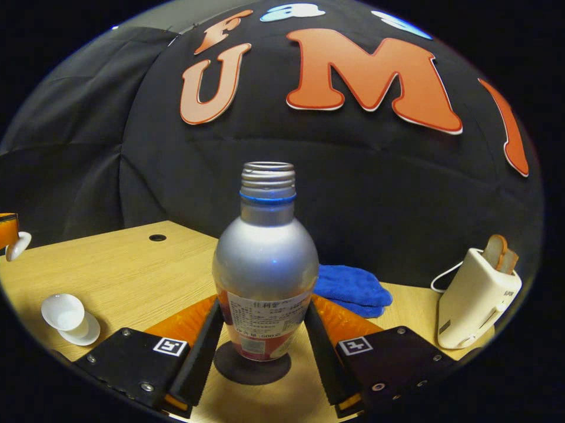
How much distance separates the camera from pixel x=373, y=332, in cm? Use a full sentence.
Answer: Pixel x=373, y=332 has a depth from the camera of 7.8 cm.
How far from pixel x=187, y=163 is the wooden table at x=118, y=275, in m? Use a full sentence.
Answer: The Euclidean distance from the wooden table at x=118, y=275 to pixel x=187, y=163 measures 0.375 m.
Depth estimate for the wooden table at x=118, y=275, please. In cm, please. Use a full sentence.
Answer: The wooden table at x=118, y=275 appears at a camera distance of 23.8 cm.
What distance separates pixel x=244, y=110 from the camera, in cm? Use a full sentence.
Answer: From where the picture was taken, pixel x=244, y=110 is about 37.7 cm away.
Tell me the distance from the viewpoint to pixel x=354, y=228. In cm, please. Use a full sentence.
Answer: The distance from the camera to pixel x=354, y=228 is 36.3 cm.
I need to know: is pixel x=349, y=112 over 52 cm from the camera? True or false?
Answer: false
